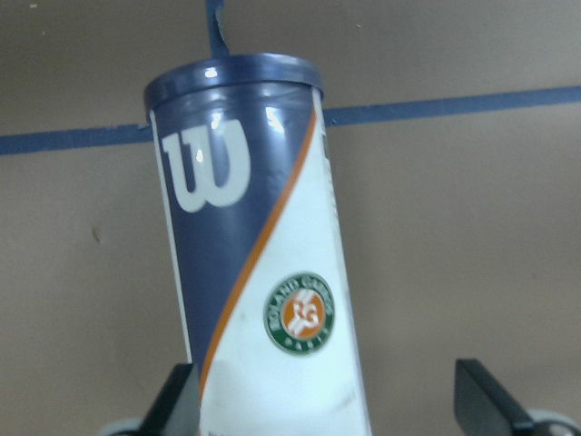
- Estimate depth: the surface at 535,223. Answer in a sentence.
- In camera coordinates, the surface at 535,223 has a depth of 24.7 centimetres.
- Distance from the surface at 7,74 to the surface at 535,223? Answer in a sentence.
- Taking depth into account, the surface at 535,223 and the surface at 7,74 are 30.0 centimetres apart.
- what depth is the surface at 541,173 at
Answer in a sentence.
- The distance between the lens and the surface at 541,173 is 24.9 centimetres.
- Judging from the image, how far is the surface at 357,234 from the surface at 339,219? Answer in a sentence.
- The surface at 357,234 and the surface at 339,219 are 1.3 centimetres apart.
- What's the length of the vector from the surface at 541,173 to the surface at 46,182? Answer in a sentence.
- The surface at 541,173 and the surface at 46,182 are 27.5 centimetres apart.
